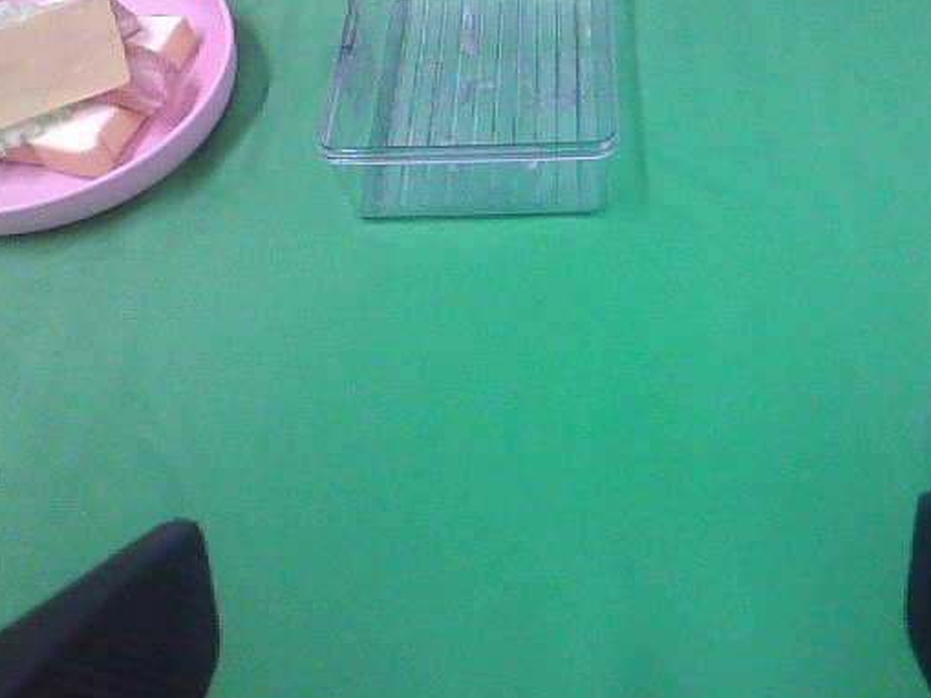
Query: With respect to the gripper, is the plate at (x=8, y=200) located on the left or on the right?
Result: left
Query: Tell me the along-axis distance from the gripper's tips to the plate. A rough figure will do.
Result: 34 cm
